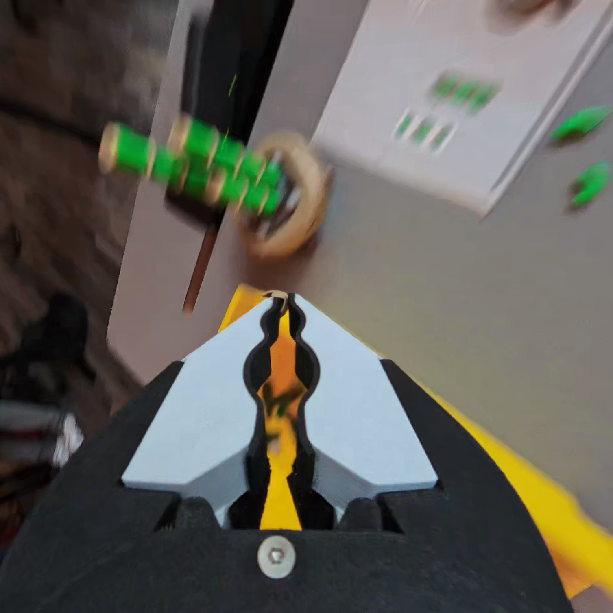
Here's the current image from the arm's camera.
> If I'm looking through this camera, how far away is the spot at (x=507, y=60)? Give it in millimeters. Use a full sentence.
In camera coordinates, the spot at (x=507, y=60) has a depth of 254 mm.
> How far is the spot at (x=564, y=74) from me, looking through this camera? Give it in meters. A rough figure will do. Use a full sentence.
The spot at (x=564, y=74) sits 0.24 m from the camera.
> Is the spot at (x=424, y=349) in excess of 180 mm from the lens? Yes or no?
yes
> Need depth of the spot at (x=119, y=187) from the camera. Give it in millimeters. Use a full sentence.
The distance between the lens and the spot at (x=119, y=187) is 1709 mm.
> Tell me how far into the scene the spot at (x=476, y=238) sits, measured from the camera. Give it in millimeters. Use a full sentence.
The camera sees the spot at (x=476, y=238) at a depth of 268 mm.
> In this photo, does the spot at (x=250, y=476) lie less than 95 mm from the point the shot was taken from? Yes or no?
yes
